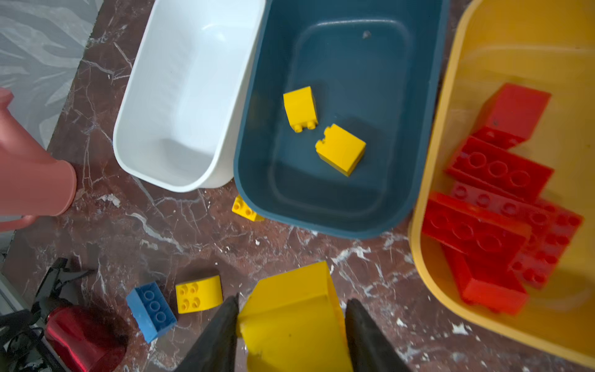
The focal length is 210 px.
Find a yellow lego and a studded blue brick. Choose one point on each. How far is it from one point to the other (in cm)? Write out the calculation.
Yellow lego: at (339, 149), depth ≈ 21.0 cm
Studded blue brick: at (151, 312), depth ≈ 27.2 cm
Difference in the image plane ≈ 29.6 cm
Depth difference = 27.2 - 21.0 = 6.2 cm
Total distance = √(difference in the image plane² + depth difference²) = √(29.6² + 6.2²) = 30.2 cm
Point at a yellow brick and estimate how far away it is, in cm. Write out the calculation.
Position in the image: (199, 295)
Edge pixels: (176, 300), (221, 290)
Span in pixels = √((221 - 176)² + (300 - 290)²) = 46 px
Real span ≈ 5.8 cm
Distance from the camera = focal length · real span / span in pixels = 210 · 5.8 / 46 = 26.5 cm
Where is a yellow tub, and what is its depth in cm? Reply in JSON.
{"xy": [525, 43], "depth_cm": 19.4}
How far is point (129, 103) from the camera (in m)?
0.268
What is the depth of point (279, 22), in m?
0.233
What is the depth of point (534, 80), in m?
0.195
